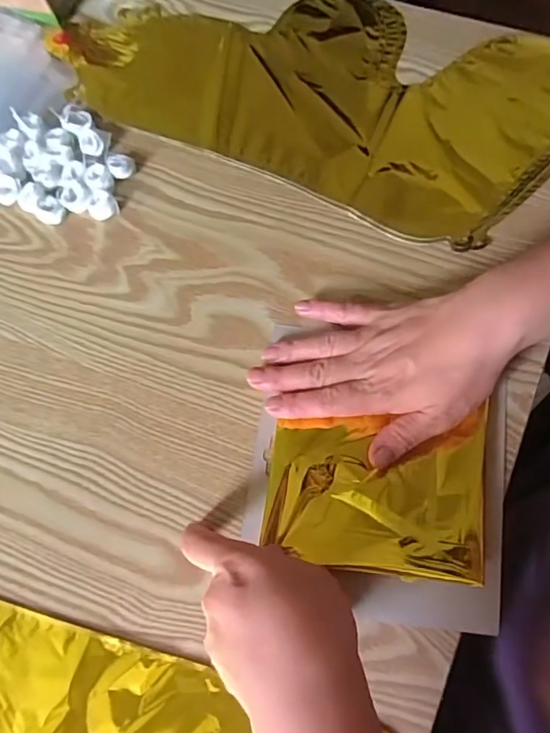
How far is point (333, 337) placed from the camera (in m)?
0.362

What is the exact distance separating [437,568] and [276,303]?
0.216 meters

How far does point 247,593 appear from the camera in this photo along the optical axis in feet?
0.826

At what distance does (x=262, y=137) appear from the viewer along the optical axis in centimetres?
46.1

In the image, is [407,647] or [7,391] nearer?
[407,647]

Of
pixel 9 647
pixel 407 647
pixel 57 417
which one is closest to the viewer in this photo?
pixel 407 647

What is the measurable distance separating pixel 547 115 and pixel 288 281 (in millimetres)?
251

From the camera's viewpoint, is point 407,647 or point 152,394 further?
point 152,394

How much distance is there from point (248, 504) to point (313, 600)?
0.107m

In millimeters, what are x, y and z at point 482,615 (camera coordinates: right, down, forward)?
(124, 149, 291)

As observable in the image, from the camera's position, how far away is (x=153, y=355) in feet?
1.319

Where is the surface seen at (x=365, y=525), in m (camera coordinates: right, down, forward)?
(0.056, 0.099, 0.319)

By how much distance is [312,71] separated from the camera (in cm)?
48.9

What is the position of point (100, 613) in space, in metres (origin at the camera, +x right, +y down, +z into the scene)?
(-0.108, 0.155, 0.335)

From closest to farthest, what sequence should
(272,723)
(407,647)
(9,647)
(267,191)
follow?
(272,723), (407,647), (9,647), (267,191)

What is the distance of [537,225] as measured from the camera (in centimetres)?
39.8

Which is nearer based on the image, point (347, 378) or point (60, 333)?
point (347, 378)

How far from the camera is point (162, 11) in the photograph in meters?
0.540

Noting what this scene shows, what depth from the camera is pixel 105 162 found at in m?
0.460

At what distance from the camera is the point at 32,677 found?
0.323 meters

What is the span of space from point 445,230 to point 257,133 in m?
0.172

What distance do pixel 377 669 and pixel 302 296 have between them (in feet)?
0.844

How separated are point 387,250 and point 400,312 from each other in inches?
2.96
